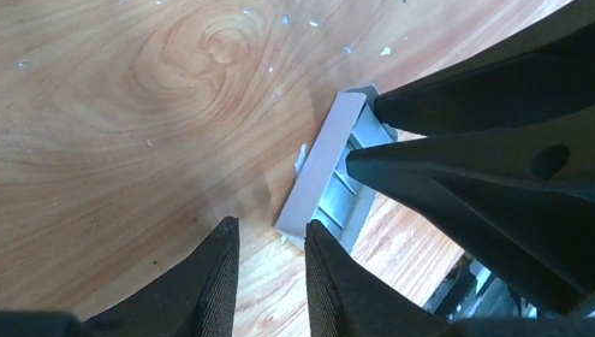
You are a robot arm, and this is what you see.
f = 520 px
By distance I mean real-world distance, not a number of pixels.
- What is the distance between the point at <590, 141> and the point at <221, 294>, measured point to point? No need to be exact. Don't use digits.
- seventy-seven millimetres
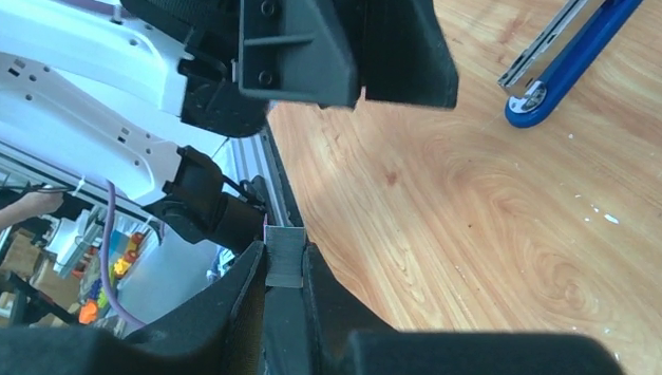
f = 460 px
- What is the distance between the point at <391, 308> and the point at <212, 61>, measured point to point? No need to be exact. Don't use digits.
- two hundred thirty-two millimetres
